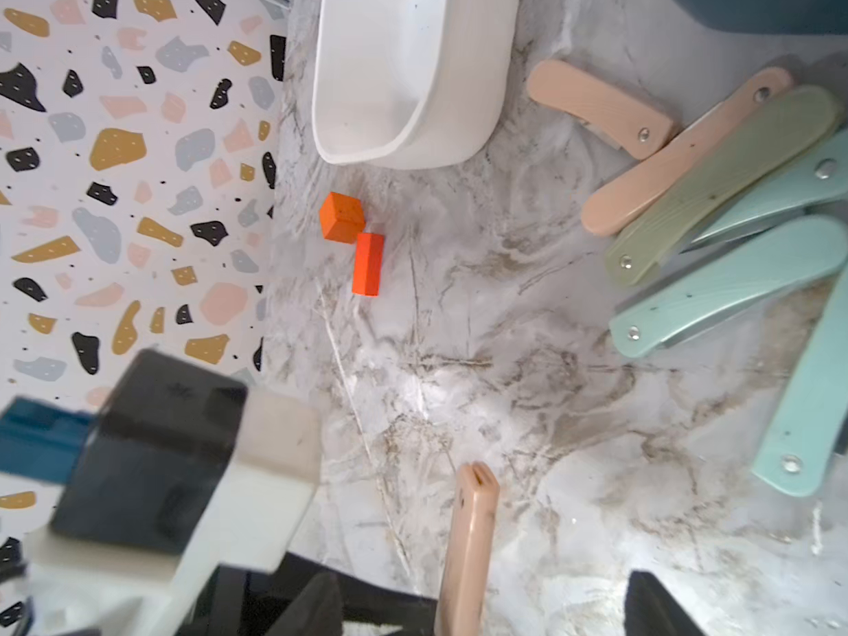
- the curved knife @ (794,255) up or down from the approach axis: up
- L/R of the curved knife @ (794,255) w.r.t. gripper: right
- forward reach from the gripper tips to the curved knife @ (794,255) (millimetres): 102
